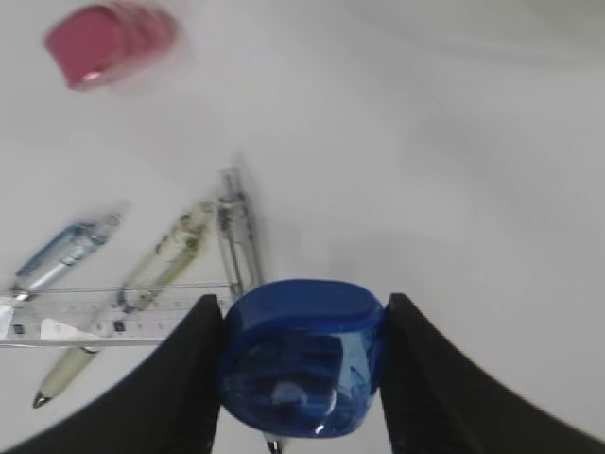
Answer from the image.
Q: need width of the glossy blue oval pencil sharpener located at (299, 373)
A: My estimate is 0.035 m.
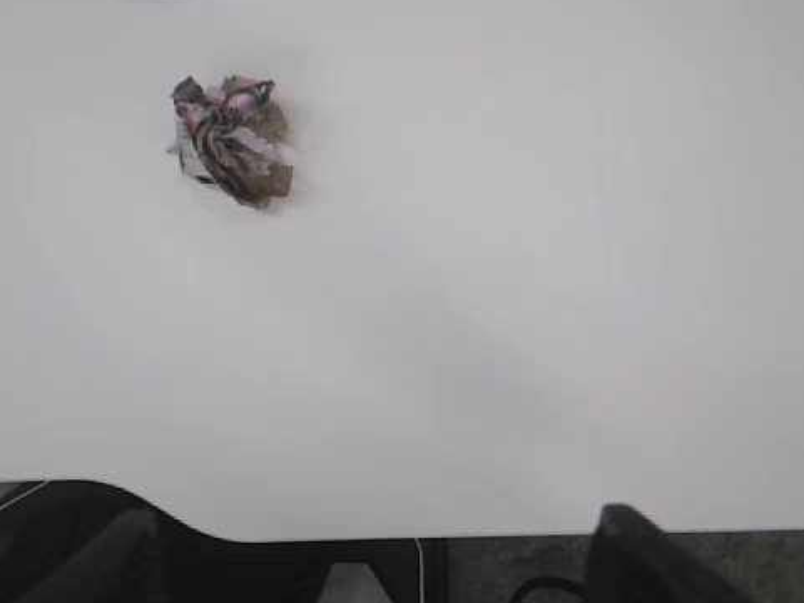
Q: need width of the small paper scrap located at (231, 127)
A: My estimate is 0.037 m.
